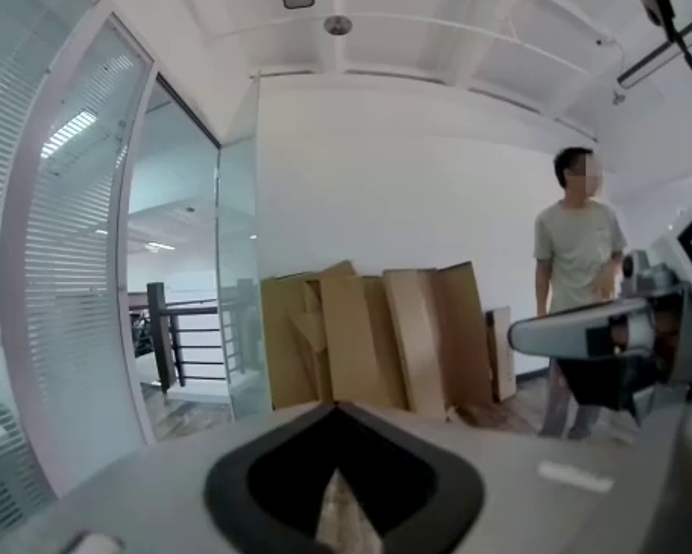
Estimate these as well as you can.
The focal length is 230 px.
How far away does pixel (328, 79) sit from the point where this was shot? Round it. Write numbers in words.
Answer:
one hundred ninety-eight centimetres
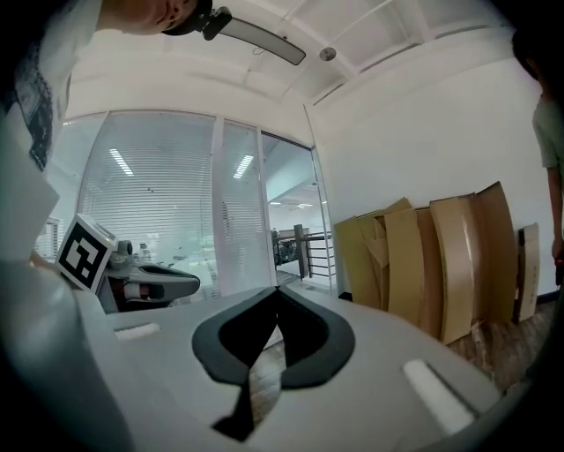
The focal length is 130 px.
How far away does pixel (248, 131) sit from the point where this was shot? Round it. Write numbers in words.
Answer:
one hundred eighteen centimetres
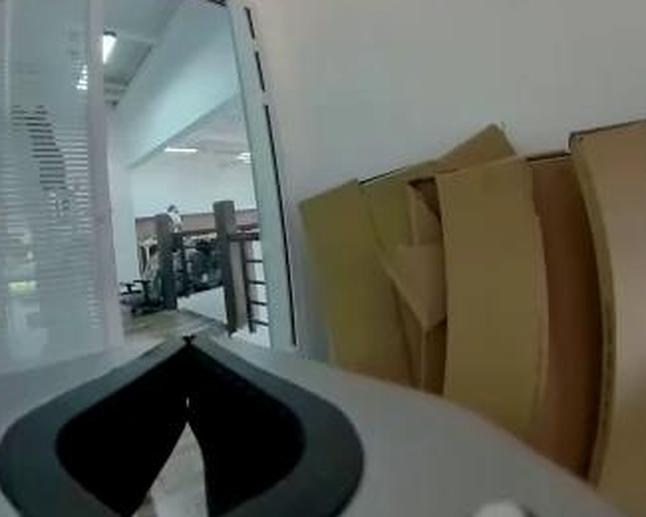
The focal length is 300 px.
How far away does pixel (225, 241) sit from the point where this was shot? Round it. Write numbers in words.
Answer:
two hundred thirty-seven centimetres
